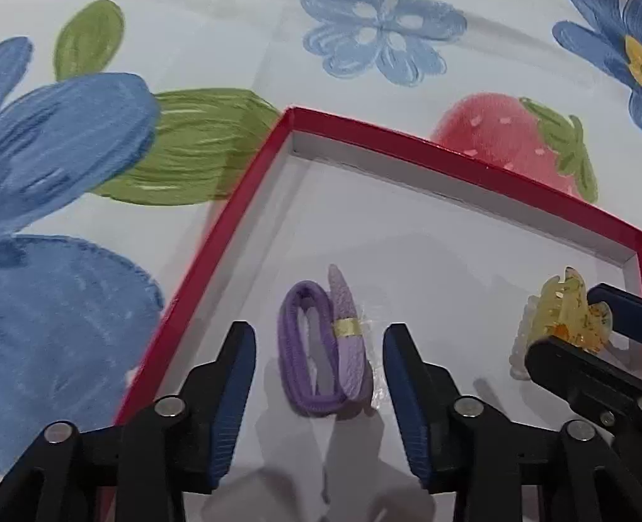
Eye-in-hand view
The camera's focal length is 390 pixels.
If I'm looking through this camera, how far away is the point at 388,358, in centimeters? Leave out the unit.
11.5
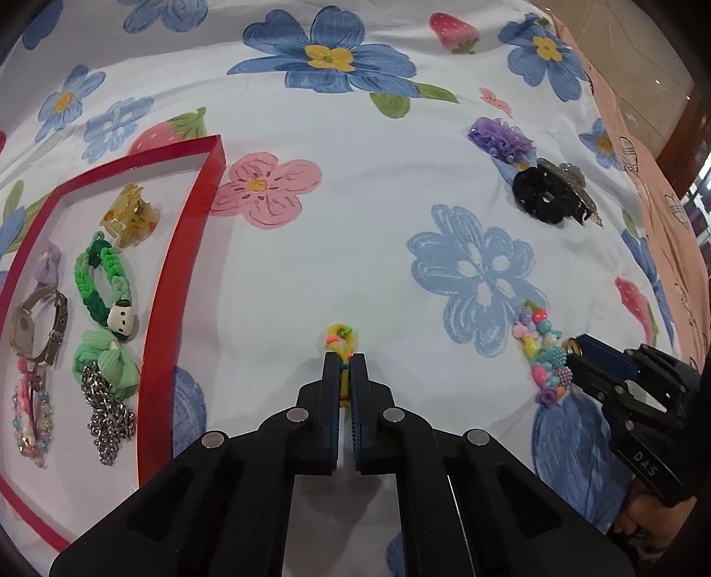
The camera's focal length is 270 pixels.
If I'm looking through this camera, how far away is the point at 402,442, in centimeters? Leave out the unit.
6.6
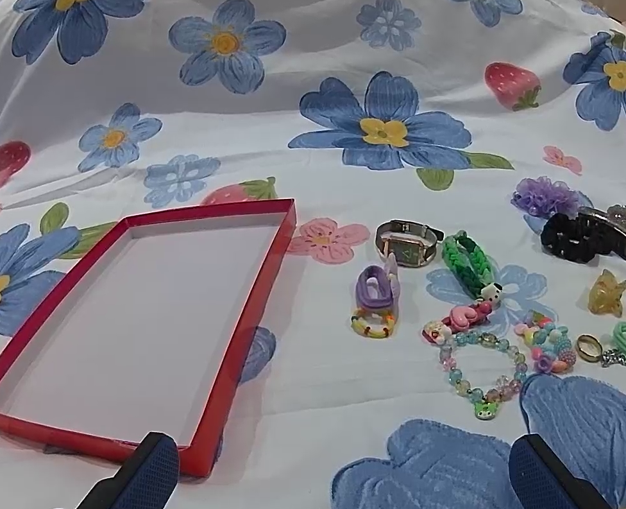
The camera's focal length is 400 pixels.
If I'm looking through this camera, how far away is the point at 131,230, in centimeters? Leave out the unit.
43.9
